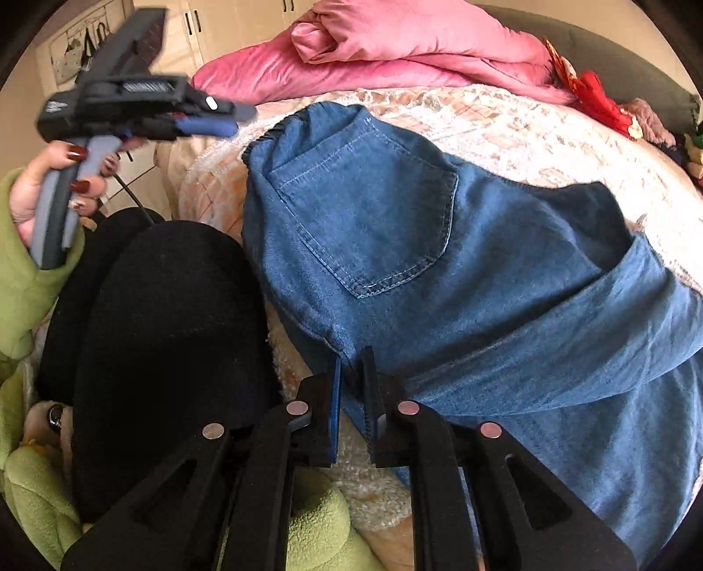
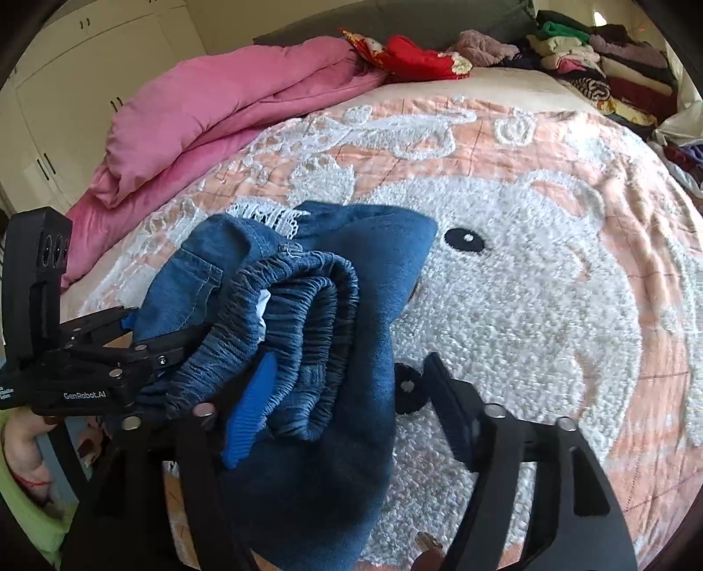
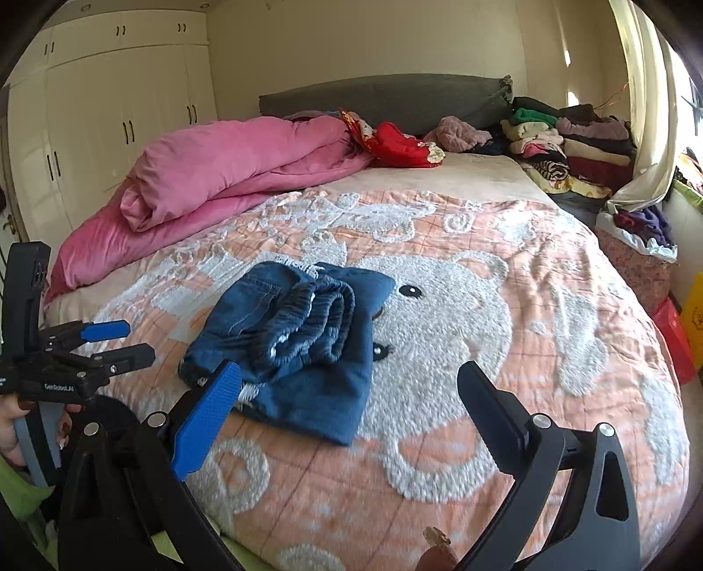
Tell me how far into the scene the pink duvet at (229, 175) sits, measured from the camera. Approximately 24.0 in.
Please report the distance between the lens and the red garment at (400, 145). Around 39.0 in.
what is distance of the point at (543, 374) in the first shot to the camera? Its depth is about 3.7 in.
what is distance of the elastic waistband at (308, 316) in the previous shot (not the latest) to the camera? I'd estimate 4.6 in.
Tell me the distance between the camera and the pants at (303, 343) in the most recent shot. Its depth is about 9.1 in.
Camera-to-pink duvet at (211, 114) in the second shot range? Looks like 16.9 in.
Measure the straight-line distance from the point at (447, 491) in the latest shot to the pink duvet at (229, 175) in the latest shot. The distance is about 29.4 in.
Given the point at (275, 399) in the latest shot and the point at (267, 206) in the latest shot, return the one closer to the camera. The point at (275, 399) in the latest shot is nearer.
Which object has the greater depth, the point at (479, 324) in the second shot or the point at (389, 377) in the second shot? Farther: the point at (479, 324) in the second shot
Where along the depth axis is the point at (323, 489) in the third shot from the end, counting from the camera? Roughly 4.4 in from the viewpoint.
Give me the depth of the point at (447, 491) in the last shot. Its depth is about 5.9 in.
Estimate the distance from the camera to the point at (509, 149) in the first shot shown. Somewhere near 9.0 in.
